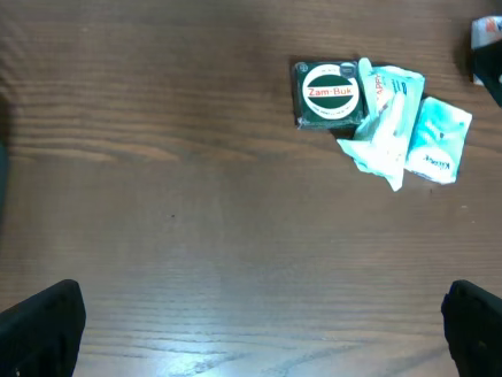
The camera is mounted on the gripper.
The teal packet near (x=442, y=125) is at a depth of 36.3 centimetres.
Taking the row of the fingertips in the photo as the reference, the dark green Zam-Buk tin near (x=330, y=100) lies above it.
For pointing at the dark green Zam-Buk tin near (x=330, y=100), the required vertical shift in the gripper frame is down.
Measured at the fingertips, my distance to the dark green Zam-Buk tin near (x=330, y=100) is 29.3 centimetres.
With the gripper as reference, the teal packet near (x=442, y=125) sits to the right.
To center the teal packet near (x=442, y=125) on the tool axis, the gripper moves 17.9 centimetres right and 4.8 centimetres down.
